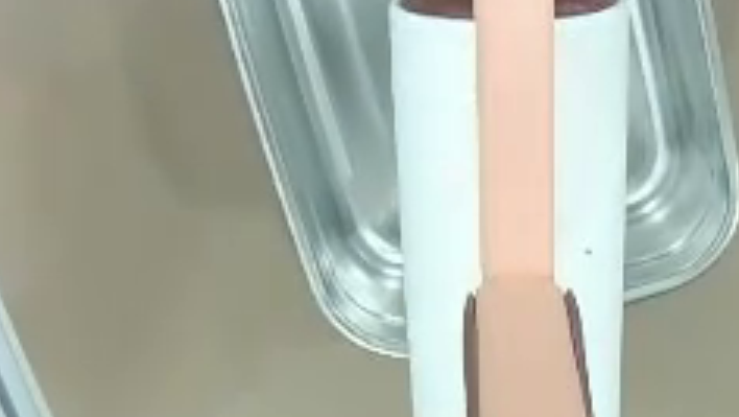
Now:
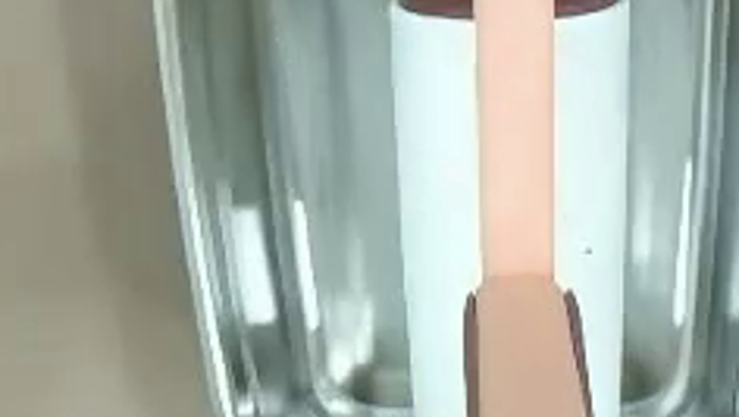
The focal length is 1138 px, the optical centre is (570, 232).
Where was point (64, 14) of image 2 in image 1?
out of view
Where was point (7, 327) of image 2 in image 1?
[85, 260]
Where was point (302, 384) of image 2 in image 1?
[347, 225]
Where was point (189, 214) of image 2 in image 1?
[234, 37]
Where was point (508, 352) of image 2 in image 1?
moved
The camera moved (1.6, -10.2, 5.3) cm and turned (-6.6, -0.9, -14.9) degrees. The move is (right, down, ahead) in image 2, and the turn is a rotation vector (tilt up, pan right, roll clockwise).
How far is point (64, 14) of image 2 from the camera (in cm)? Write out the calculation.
Match in image 1: out of view, so can't triangulate
Depth by eye ~ 26.8 cm
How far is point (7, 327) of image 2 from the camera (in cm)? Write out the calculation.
Match in image 1: (85, 260)
Lens distortion: too large to triangulate
Depth by eye ~ 30.8 cm
